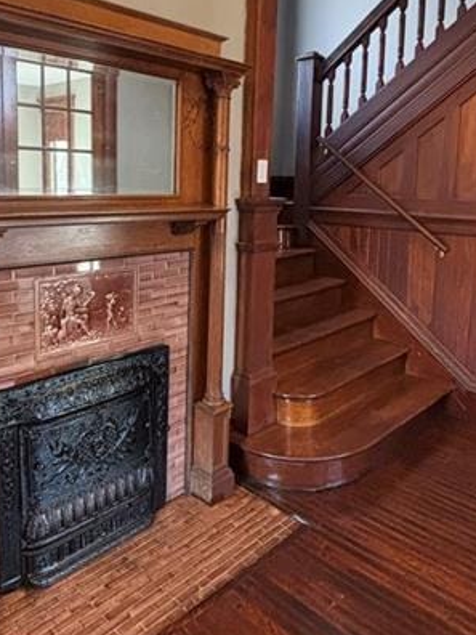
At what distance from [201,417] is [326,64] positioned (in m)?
2.80

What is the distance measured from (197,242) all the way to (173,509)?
3.73 feet

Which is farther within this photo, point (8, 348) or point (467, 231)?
point (467, 231)

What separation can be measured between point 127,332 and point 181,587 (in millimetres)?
894

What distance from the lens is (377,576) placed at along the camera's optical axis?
6.96ft

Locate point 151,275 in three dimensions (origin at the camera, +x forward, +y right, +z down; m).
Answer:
(2.13, -0.35, -0.18)

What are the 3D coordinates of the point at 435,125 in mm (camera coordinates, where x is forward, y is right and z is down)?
(3188, 1187, -1174)

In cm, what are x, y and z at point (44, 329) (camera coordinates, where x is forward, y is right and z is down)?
(182, -66, 3)

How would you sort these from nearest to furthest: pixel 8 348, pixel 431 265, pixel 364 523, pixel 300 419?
pixel 8 348
pixel 364 523
pixel 300 419
pixel 431 265

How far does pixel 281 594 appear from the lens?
2.01 m

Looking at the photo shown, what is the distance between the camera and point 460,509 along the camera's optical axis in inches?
100

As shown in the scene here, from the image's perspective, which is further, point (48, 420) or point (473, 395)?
point (473, 395)

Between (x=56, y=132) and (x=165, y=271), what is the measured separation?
72 cm

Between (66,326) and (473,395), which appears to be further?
(473,395)

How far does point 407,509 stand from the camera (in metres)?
2.53

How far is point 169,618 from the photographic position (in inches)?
73.8

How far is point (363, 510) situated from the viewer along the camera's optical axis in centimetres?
250

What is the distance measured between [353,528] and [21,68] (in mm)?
2140

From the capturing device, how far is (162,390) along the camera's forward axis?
227 centimetres

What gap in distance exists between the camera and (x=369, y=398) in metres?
3.14

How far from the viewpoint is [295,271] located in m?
3.68

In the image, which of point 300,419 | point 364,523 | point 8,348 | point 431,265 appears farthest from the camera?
point 431,265

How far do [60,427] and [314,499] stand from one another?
1218 millimetres
